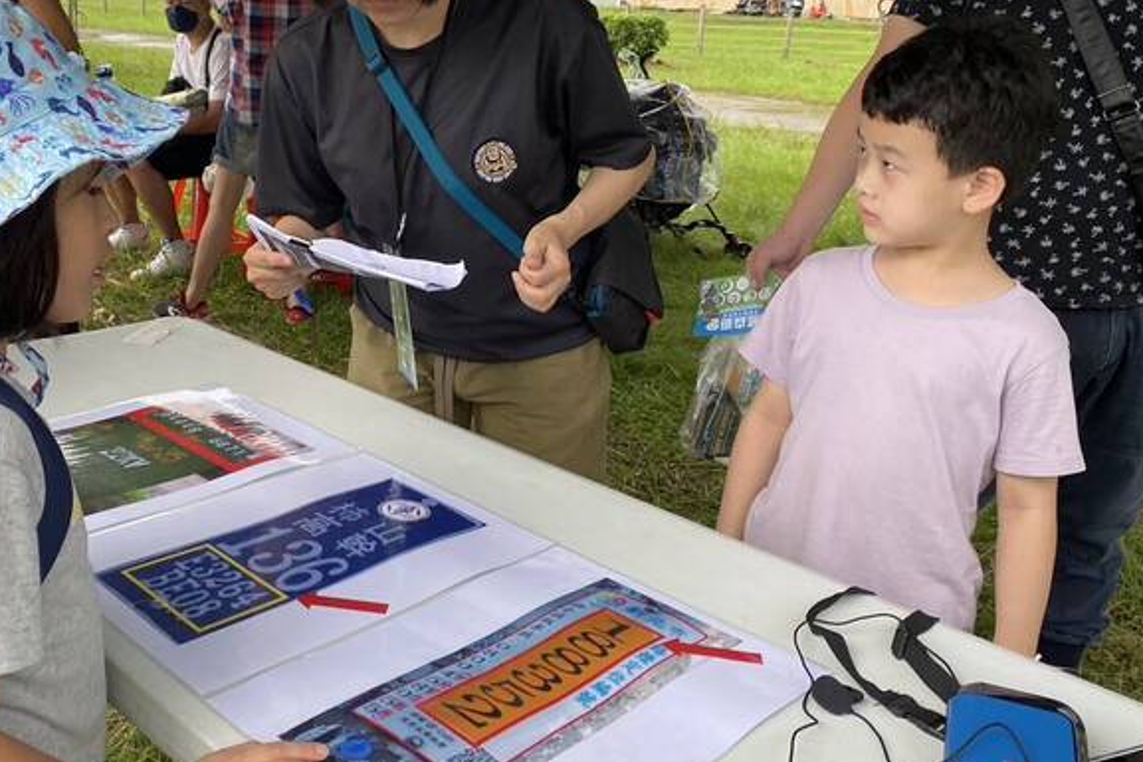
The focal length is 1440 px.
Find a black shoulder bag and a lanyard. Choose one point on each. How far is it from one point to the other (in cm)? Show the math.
Black shoulder bag: pixel (613, 246), depth: about 182.3 cm
Lanyard: pixel (418, 101), depth: about 174.3 cm
Gap across the image: about 29.9 cm
Depth gap = 182.3 - 174.3 = 8.0 cm
Total distance = sqrt(gap across the image^2 + depth gap^2) = sqrt(29.9^2 + 8.0^2) = 31.0 cm
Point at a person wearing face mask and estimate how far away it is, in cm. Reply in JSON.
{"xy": [201, 121], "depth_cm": 433.0}
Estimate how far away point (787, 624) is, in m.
1.309
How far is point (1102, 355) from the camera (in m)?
1.768
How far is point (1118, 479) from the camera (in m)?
1.835
